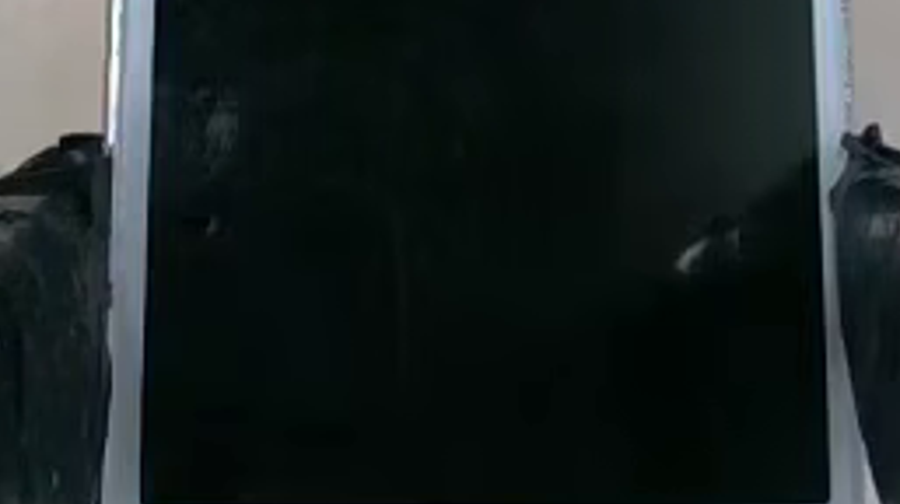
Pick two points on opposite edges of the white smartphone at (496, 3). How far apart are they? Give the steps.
Actual size ~ 5.4 cm
Opposite edges: (113, 3), (842, 3)
Apparent size = 842 - 113 = 729 px
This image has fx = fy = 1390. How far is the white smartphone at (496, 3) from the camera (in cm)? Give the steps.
Depth = focal length * actual size / apparent size = 1390 * 5.4 / 729 = 10.3 cm
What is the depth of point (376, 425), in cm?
9.6
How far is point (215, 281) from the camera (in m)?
0.097
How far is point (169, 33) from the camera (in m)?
0.100
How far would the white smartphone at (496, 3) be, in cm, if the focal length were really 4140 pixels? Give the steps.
Depth = focal length * actual size / apparent size = 4140 * 5.4 / 729 = 30.7 cm
